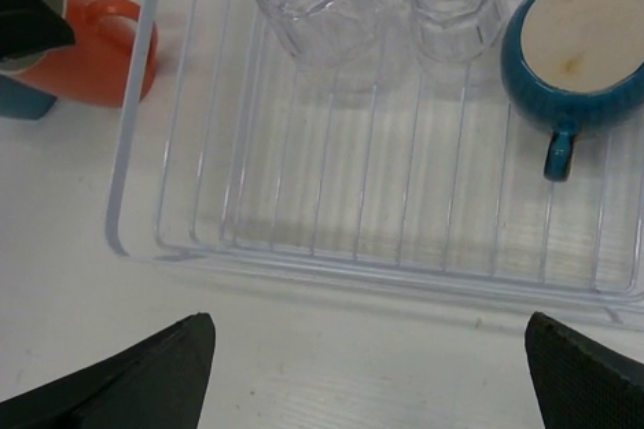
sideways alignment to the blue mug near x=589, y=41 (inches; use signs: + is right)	+4
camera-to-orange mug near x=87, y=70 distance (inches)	15
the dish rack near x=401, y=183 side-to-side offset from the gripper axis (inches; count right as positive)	+1
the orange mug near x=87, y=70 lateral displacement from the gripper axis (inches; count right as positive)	-8
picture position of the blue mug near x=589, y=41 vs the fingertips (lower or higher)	higher
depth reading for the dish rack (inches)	15
